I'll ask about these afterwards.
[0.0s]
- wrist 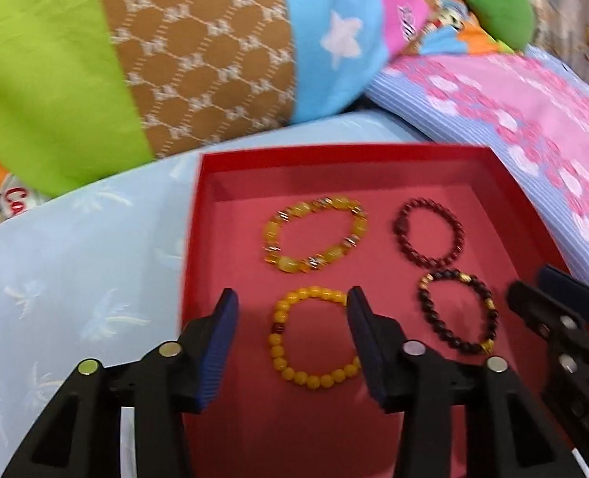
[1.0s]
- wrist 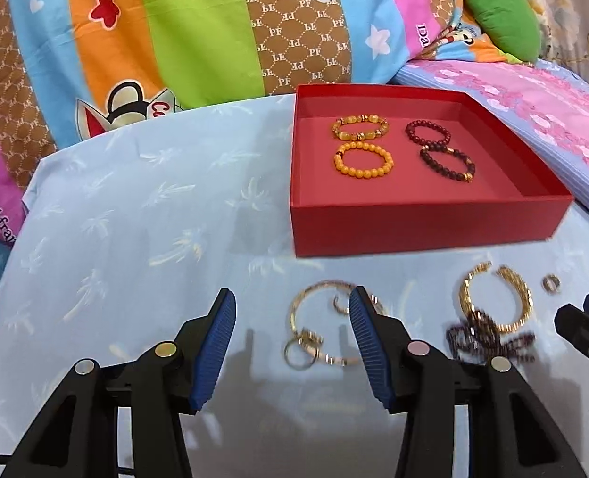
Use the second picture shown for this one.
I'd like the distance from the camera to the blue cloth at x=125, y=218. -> 25.5 cm
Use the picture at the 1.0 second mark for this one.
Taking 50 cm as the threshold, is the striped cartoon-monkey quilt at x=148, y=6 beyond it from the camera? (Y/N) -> N
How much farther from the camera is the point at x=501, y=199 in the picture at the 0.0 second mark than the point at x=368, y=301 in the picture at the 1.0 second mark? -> 9.1 cm
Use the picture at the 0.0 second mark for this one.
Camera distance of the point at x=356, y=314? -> 10.6 cm
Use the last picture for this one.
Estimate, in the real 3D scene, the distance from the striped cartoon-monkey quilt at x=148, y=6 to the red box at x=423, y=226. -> 40.9 cm
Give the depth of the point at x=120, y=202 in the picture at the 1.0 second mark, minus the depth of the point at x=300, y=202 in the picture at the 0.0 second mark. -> 5.4 cm
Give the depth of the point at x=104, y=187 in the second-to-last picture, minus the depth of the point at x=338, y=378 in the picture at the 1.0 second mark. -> 5.5 cm
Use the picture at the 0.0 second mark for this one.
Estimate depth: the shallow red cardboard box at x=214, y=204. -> 21.4 cm
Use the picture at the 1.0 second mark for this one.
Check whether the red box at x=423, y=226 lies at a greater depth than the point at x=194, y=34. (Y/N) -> N
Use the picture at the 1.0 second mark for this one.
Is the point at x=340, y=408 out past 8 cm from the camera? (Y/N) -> Y
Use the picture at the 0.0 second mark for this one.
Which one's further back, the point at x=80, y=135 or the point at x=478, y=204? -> The point at x=478, y=204
